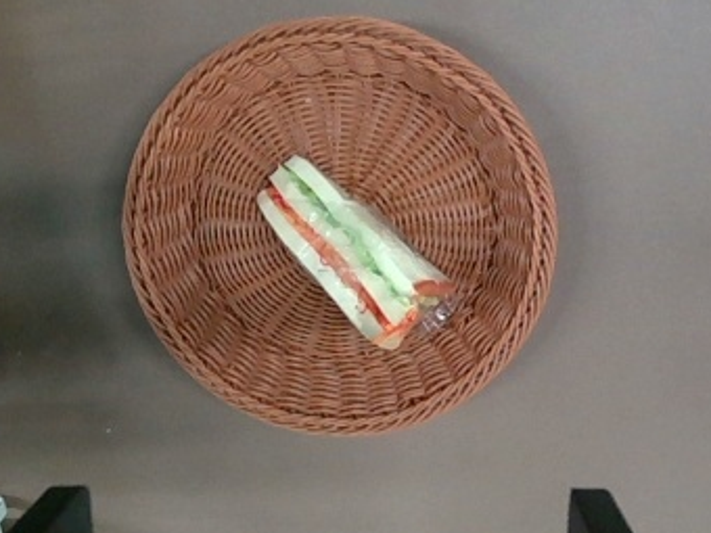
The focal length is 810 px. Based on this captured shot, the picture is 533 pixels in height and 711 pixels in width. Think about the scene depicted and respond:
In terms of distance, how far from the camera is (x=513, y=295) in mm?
561

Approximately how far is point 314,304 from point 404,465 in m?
0.16

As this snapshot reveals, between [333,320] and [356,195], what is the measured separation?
101mm

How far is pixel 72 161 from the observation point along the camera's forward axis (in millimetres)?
602

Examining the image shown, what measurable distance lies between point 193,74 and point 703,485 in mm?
508

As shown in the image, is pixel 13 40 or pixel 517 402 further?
pixel 517 402

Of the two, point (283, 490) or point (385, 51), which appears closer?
point (385, 51)

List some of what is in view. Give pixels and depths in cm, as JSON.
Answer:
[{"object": "sandwich", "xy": [356, 251], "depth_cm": 50.8}]

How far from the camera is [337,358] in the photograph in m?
0.62

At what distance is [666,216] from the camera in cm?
58.4

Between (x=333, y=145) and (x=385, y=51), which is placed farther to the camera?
(x=333, y=145)

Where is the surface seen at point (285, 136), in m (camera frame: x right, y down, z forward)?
(-0.049, -0.091, 0.571)

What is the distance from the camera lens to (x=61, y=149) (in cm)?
59.9

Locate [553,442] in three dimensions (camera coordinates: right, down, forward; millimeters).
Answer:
(159, 141, 648)

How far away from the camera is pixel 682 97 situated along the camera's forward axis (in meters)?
0.56

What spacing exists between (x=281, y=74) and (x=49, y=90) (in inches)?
6.81

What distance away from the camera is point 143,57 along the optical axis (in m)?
0.57

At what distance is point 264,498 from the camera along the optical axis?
0.68m
